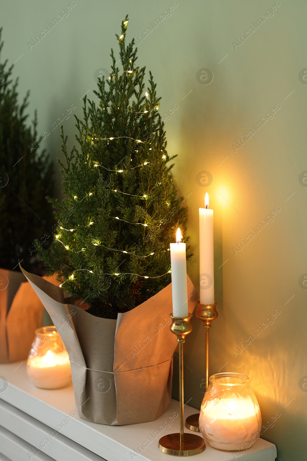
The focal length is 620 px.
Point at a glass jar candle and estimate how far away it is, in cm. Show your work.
Pixel: (229, 412)
Opposite edges: (227, 373), (232, 450)
Span in pixels = √((232 - 227)² + (450 - 373)²) = 77 px
True span ≈ 10.1 cm
Depth = focal length × true span / span in pixels = 620 × 10.1 / 77 = 81.3 cm
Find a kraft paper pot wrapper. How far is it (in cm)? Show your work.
Pixel: (118, 355)
Opposite edges: (22, 269), (164, 410)
Span in pixels = √((164 - 22)² + (410 - 269)²) = 200 px
True span ≈ 28.4 cm
Depth = focal length × true span / span in pixels = 620 × 28.4 / 200 = 88.0 cm
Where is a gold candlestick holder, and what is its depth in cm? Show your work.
Pixel: (181, 438)
Opposite edges: (181, 318), (181, 455)
Span in pixels = 455 - 318 = 137 px
True span ≈ 18.0 cm
Depth = focal length × true span / span in pixels = 620 × 18.0 / 137 = 81.5 cm
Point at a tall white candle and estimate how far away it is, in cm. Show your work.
Pixel: (205, 254)
Opposite edges: (205, 193), (206, 303)
Span in pixels = √((206 - 205)² + (303 - 193)²) = 110 px
True span ≈ 15.3 cm
Depth = focal length × true span / span in pixels = 620 × 15.3 / 110 = 86.2 cm
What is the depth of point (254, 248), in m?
0.858
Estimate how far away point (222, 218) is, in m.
0.903
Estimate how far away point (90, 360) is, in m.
0.880
